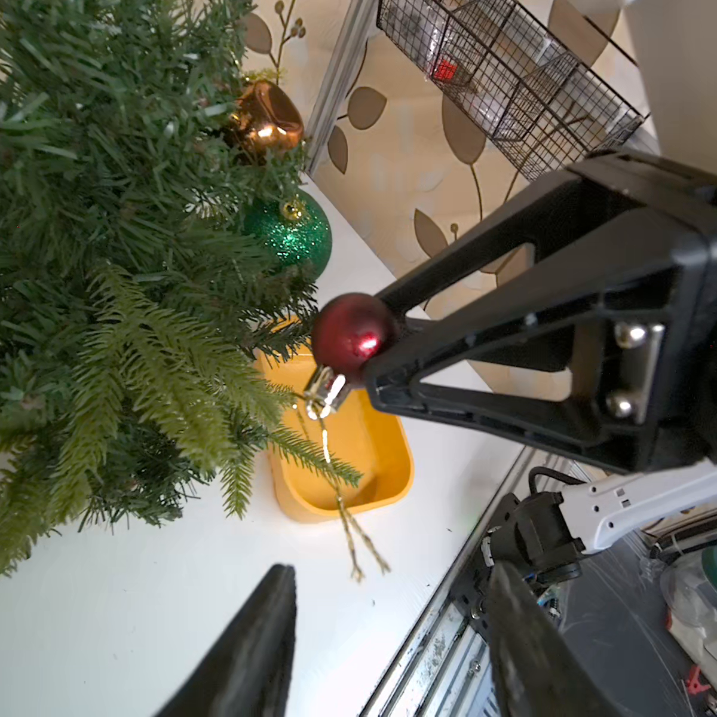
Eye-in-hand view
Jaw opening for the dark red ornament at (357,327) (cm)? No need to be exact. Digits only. 2
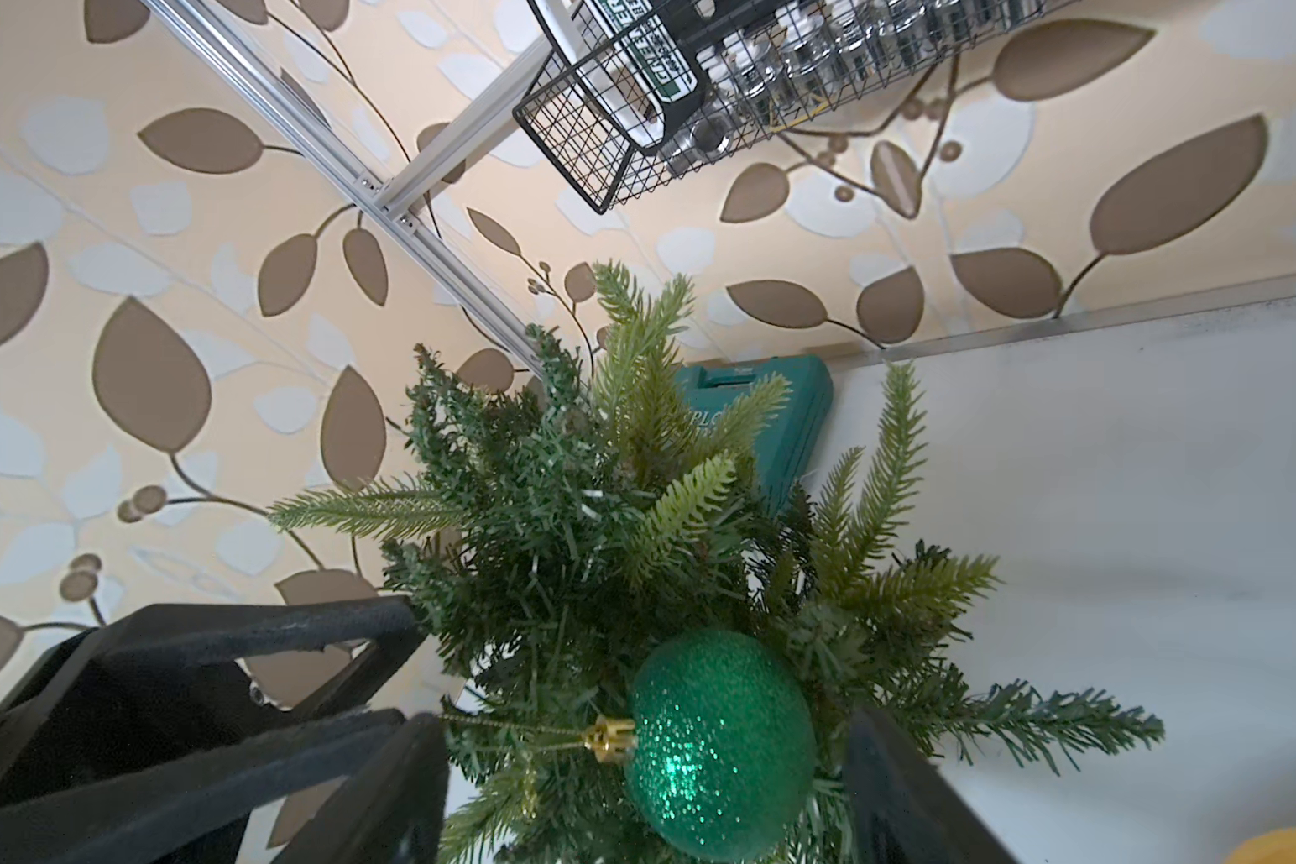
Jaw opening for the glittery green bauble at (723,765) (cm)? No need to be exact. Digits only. 5
